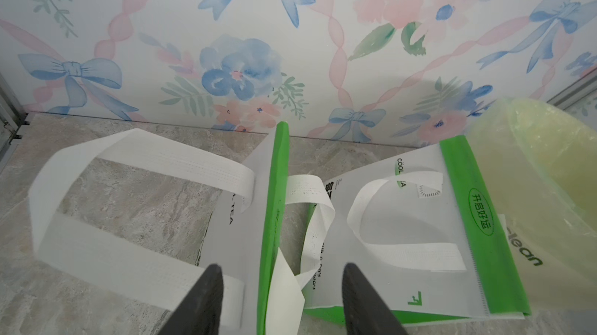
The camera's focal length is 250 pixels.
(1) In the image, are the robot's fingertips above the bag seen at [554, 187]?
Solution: No
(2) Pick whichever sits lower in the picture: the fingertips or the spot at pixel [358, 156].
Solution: The fingertips
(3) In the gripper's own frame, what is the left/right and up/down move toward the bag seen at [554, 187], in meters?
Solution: Right 0.292 metres, down 0.082 metres
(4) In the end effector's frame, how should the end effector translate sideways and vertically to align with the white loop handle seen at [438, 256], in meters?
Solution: Right 0.165 metres, down 0.142 metres
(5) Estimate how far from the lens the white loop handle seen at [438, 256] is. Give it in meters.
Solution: 0.265 metres
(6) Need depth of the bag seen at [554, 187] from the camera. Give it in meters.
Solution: 0.268 metres
